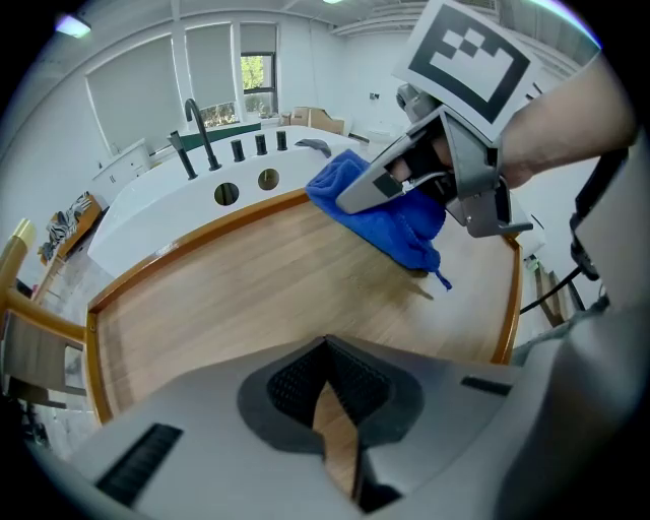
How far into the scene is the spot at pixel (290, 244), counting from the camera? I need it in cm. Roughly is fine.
15 centimetres
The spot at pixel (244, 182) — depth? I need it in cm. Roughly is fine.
58 centimetres
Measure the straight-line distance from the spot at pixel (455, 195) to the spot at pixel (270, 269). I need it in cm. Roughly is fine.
17 centimetres
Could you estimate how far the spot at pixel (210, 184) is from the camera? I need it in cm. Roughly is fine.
49 centimetres
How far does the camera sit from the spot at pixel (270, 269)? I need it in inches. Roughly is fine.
5 inches
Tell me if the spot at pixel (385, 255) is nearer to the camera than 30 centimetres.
yes
